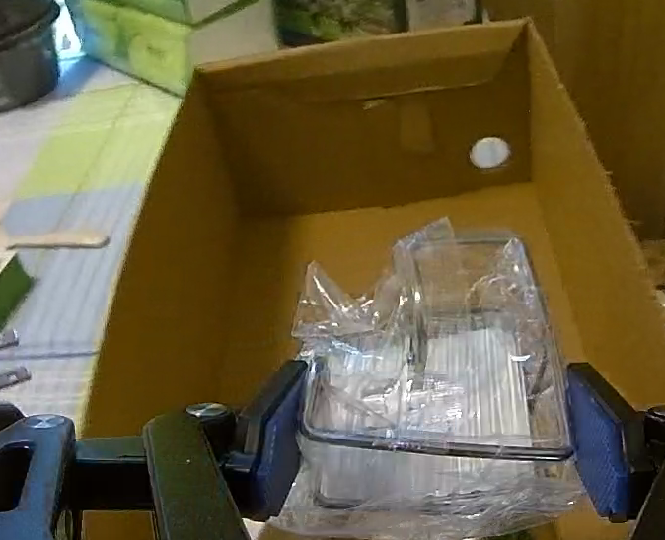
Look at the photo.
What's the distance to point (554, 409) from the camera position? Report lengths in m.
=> 0.140 meters
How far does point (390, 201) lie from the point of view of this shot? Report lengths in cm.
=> 51.1 centimeters
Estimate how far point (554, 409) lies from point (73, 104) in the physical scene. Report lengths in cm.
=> 68.1 centimeters
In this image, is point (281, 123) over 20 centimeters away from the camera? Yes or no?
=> yes
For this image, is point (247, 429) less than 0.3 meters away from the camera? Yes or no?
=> yes
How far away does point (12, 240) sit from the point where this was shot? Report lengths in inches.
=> 22.4 inches
